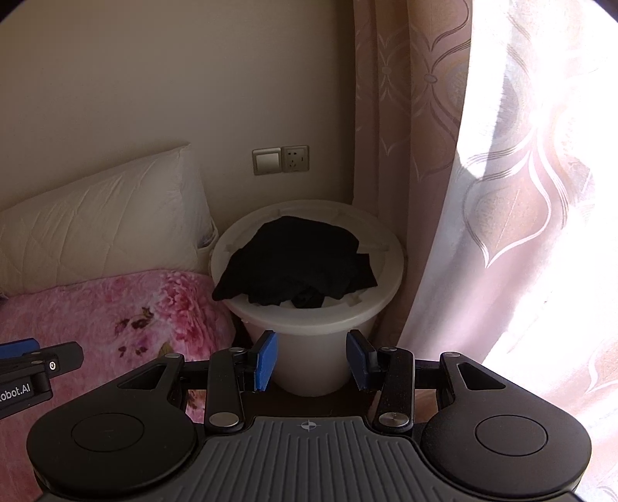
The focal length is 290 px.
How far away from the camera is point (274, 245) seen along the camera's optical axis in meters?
0.699

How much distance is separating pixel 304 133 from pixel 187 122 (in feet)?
1.145

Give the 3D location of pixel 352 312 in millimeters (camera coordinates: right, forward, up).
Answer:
(96, 630, -95)

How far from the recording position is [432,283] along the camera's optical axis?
47.8 cm

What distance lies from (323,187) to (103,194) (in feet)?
2.285

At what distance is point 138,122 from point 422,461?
2.963ft

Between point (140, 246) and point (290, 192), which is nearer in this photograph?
point (140, 246)

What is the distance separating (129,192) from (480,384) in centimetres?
85.6

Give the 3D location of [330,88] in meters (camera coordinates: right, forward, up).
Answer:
(0.063, 0.733, 0.530)

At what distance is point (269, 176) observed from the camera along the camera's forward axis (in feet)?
2.851

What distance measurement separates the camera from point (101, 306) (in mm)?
691

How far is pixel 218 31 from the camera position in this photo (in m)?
0.547

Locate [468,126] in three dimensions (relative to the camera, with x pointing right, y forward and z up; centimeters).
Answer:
(19.9, 29.2, 17.8)

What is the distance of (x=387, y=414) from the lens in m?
0.061

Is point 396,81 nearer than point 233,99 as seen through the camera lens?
Yes

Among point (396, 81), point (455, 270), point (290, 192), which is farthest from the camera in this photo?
point (290, 192)

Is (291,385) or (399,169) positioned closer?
(399,169)

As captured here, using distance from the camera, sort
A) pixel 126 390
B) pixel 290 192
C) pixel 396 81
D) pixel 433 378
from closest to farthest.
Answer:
pixel 126 390
pixel 433 378
pixel 396 81
pixel 290 192

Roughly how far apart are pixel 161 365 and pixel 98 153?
0.894m

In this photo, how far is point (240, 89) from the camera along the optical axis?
26.58 inches

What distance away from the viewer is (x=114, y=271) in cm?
70.7

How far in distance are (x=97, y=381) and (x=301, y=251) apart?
60.7 centimetres

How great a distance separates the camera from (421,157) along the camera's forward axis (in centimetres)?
52.7
